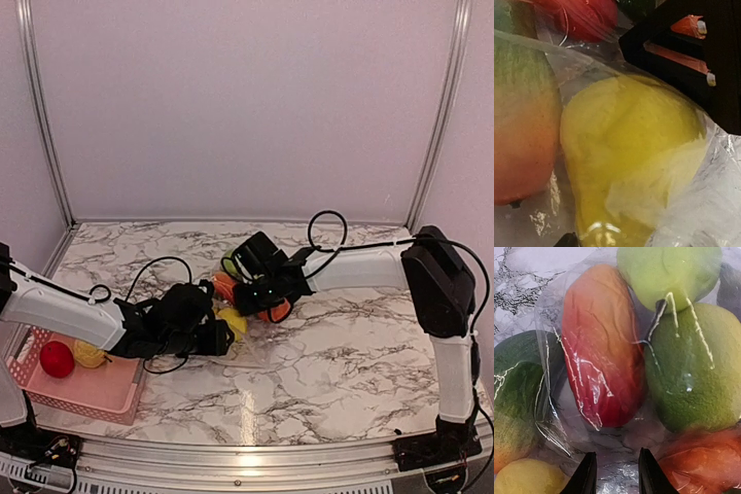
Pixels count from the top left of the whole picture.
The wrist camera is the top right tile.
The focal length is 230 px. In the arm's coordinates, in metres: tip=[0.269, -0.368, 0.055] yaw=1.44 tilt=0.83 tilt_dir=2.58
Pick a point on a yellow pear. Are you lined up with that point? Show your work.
Yellow pear: at (628, 147)
Where the gripper would land, going straight down: (604, 231)
Offset right in the image ≈ -0.010 m (measured in the arm's xy plane; from this camera angle, the point appears right of the landing spot)
Offset up in the image ≈ 0.039 m
Image right, in the arm's axes = (cos(yaw), sin(yaw)) = (cos(1.44), sin(1.44)) = (0.130, 0.991)
Image up, in the arm's axes = (-sin(yaw), cos(yaw)) = (-0.991, 0.130)
Move = offset right × image right + offset up × image up = -0.010 × (0.130, 0.991) + 0.039 × (-0.991, 0.130) = (-0.040, -0.005) m
New position = tip + move = (0.269, -0.368) + (-0.040, -0.005) = (0.229, -0.373) m
Distance to move = √((-0.040)² + (-0.005)²) = 0.040 m
Lined up (within 0.02 m)? 0.040 ≥ 0.02, so no
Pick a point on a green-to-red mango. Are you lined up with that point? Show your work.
Green-to-red mango: at (498, 119)
Where the gripper would land, going straight down: (604, 231)
Offset right in the image ≈ -0.060 m
Offset up in the image ≈ 0.048 m
Image right, in the arm's axes = (cos(yaw), sin(yaw)) = (cos(1.44), sin(1.44)) = (0.130, 0.991)
Image up, in the arm's axes = (-sin(yaw), cos(yaw)) = (-0.991, 0.130)
Move = offset right × image right + offset up × image up = -0.060 × (0.130, 0.991) + 0.048 × (-0.991, 0.130) = (-0.055, -0.053) m
New position = tip + move = (0.269, -0.368) + (-0.055, -0.053) = (0.214, -0.421) m
Distance to move = √((-0.055)² + (-0.053)²) = 0.076 m
Lined up (within 0.02 m)? 0.076 ≥ 0.02, so no
